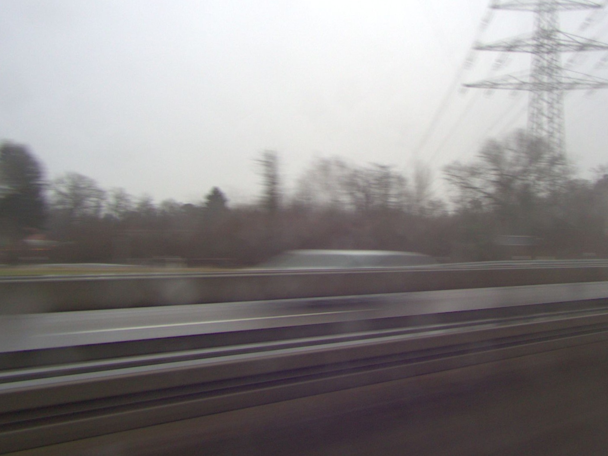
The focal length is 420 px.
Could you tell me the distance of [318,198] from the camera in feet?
216

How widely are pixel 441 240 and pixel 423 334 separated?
143 feet

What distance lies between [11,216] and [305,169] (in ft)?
155

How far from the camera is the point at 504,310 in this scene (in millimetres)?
4946

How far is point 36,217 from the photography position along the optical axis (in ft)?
241

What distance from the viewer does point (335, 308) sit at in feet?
11.4

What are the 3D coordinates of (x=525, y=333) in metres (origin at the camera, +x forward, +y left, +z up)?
(4.01, -2.20, -1.00)

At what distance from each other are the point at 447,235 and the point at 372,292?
4618 cm

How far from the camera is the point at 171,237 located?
178ft

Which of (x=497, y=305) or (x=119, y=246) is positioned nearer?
(x=497, y=305)

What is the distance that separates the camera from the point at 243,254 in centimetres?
4761

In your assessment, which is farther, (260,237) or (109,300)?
(260,237)

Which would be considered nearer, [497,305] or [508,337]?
[508,337]

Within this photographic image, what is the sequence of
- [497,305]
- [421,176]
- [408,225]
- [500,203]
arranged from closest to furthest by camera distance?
[497,305]
[408,225]
[500,203]
[421,176]

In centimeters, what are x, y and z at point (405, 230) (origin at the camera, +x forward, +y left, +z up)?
(4601, -1119, -30)

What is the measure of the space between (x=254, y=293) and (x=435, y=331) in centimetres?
173

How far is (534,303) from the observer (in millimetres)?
5251

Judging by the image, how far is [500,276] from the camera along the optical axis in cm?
409

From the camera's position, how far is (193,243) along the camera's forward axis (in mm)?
50276

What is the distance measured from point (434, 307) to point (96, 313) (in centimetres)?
325

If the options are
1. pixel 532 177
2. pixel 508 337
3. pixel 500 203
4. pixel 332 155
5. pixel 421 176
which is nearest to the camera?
pixel 508 337

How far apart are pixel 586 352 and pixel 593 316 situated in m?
1.37

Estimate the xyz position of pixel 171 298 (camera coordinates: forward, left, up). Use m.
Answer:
(2.77, 0.84, -0.43)
